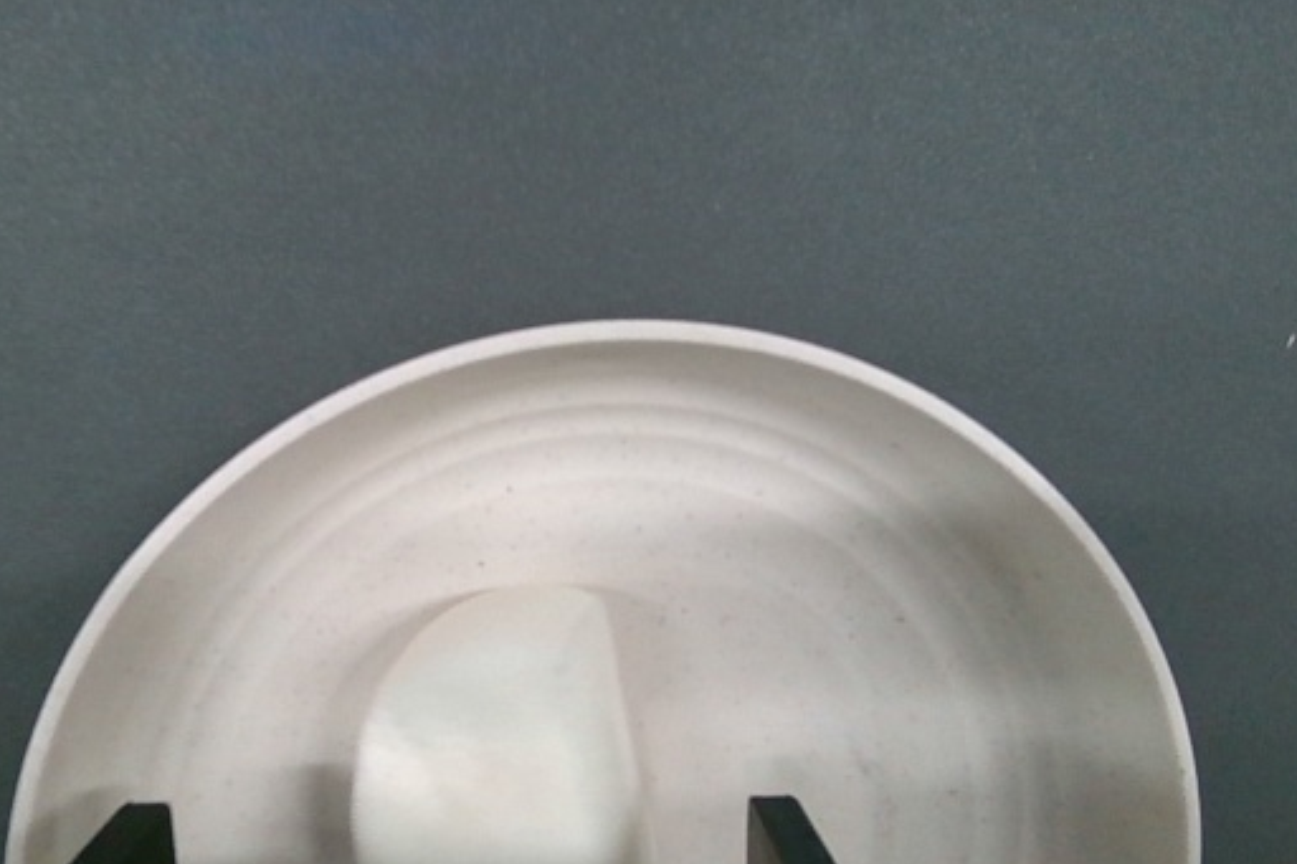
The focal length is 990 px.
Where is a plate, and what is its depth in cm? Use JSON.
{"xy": [870, 622], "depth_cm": 17.9}
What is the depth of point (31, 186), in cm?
16.1
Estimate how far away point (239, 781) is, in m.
0.173
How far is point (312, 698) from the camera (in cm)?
17.3
